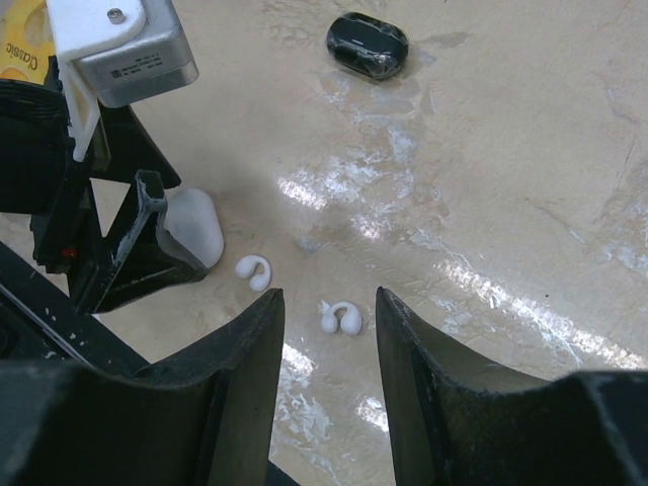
Question: Which sits closer to the camera, the spot at column 113, row 245 or the spot at column 631, row 156, in this frame?
Answer: It looks like the spot at column 113, row 245 is nearer.

Question: Which sits closer to the camera, the spot at column 521, row 129 or the spot at column 29, row 161, in this frame?
Answer: It looks like the spot at column 29, row 161 is nearer.

Question: Which sits closer to the camera, the spot at column 423, row 369 or the spot at column 266, row 200, in this frame?
Answer: It looks like the spot at column 423, row 369 is nearer.

Question: Guess how far the spot at column 351, row 234 is from the lens. Measure in inches.
Answer: That's 11.3 in.

